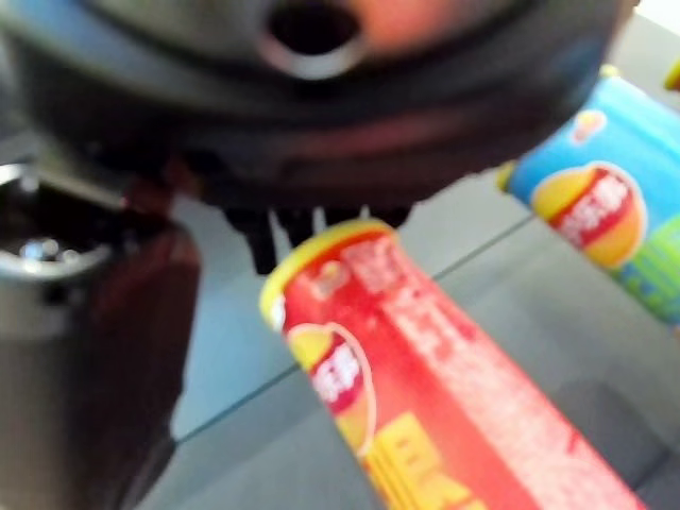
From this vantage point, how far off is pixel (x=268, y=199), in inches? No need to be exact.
3 inches
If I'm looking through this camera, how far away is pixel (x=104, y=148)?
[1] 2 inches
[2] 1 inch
[1] 2 inches
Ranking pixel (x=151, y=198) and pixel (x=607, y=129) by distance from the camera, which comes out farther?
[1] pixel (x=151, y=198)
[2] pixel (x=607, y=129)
[2] pixel (x=607, y=129)
